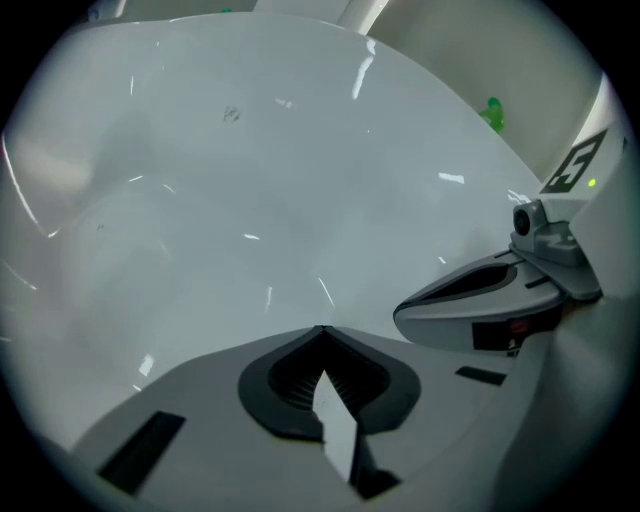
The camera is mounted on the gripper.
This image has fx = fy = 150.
**what depth is the surface at (276,122) at
Measure in centimeters.**
The camera is 19.0 cm from the surface at (276,122).

**Tell me the distance between the camera and the surface at (328,221). Measure in centimeters.**
Estimated at 25.6 cm.

**What depth would a depth sensor at the camera report for the surface at (269,160)? Measure in centimeters.**
Depth: 22.9 cm.

**Quick one: the surface at (364,352) or the surface at (401,150), which is farther out from the camera?**
Looks like the surface at (401,150).

**What's the camera depth reading for the surface at (291,143)? Measure in centimeters.**
20.7 cm from the camera.

**Please compute the straight-line distance between the surface at (347,277) and the surface at (328,221). Measure in centimeters.**
Roughly 10.7 cm.

**What's the length of the vector from the surface at (364,352) to the surface at (401,150)? Measure in centimeters.**
Best guess: 25.1 cm.

**What's the depth of the surface at (347,277) in this frame? Measure in centimeters.**
Roughly 27.3 cm from the viewpoint.

